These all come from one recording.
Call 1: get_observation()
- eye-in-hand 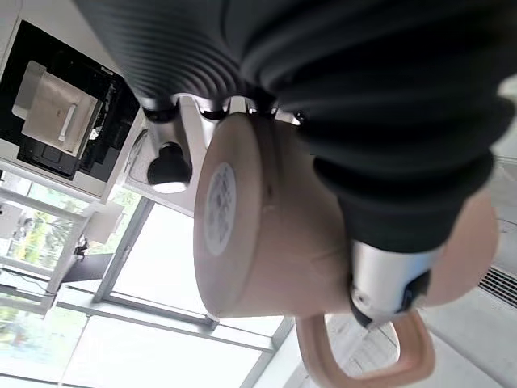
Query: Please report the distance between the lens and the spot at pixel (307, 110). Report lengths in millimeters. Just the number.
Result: 62
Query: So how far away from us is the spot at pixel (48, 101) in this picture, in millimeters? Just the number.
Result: 1043
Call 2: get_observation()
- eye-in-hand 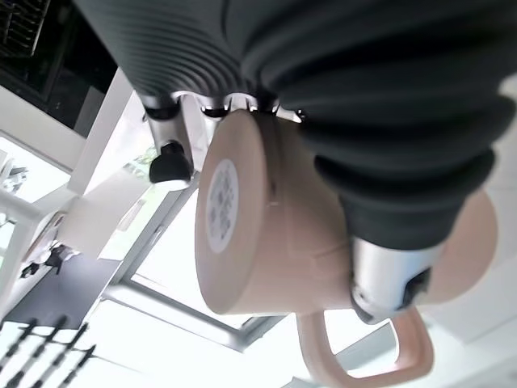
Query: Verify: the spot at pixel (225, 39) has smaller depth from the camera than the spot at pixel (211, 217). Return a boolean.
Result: true
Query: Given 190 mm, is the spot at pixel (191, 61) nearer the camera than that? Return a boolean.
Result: true
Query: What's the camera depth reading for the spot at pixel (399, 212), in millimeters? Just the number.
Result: 64
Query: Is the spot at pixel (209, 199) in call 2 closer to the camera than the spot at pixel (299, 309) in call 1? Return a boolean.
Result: false
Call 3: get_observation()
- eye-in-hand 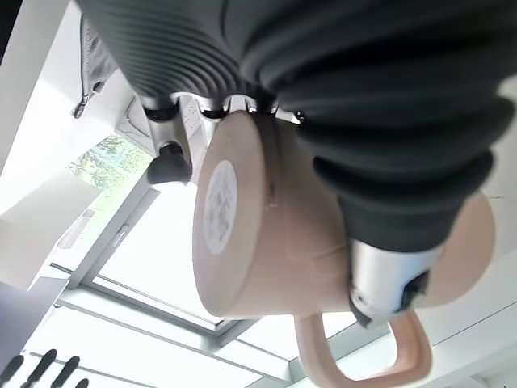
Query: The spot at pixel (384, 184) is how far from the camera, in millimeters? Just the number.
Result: 61
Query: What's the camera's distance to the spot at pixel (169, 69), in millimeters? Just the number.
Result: 89
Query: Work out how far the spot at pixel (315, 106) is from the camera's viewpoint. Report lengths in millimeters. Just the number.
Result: 61
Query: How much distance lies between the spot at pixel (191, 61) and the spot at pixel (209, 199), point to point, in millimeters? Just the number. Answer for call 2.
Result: 56
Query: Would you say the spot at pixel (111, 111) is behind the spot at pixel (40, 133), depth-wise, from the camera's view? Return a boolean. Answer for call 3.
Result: true
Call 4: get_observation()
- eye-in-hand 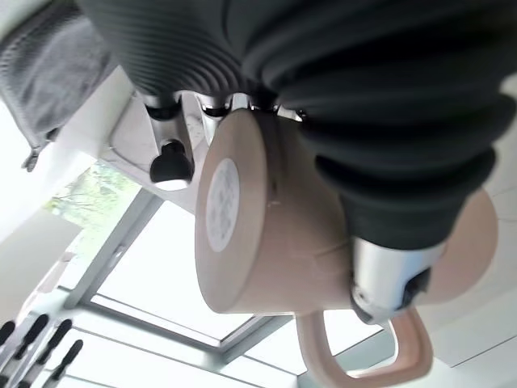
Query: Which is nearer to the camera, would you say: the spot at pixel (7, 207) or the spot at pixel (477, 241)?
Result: spot at pixel (477, 241)
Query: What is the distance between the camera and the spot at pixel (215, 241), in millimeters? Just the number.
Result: 103
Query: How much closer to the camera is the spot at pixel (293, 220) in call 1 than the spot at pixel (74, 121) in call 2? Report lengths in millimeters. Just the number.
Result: 457
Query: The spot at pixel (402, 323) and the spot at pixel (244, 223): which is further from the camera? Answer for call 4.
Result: spot at pixel (402, 323)
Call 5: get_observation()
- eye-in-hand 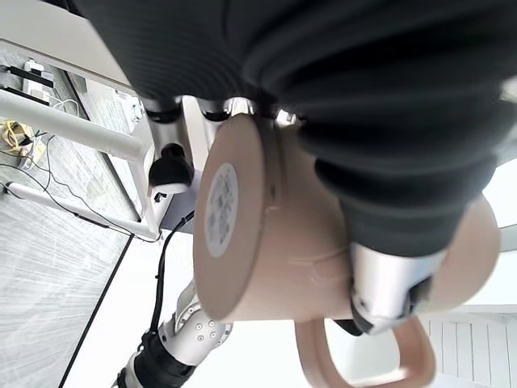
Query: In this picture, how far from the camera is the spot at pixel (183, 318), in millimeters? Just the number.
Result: 266
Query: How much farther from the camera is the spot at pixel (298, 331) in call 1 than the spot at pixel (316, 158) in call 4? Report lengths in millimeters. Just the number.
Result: 30
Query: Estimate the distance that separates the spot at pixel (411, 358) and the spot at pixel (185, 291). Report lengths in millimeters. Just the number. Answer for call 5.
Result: 223
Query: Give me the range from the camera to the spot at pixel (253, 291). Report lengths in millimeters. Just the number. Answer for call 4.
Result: 83
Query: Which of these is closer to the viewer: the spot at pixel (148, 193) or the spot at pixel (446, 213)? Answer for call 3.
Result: spot at pixel (446, 213)
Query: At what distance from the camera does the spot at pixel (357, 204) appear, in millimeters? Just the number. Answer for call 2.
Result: 70
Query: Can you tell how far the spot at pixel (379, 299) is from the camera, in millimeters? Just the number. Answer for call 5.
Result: 78
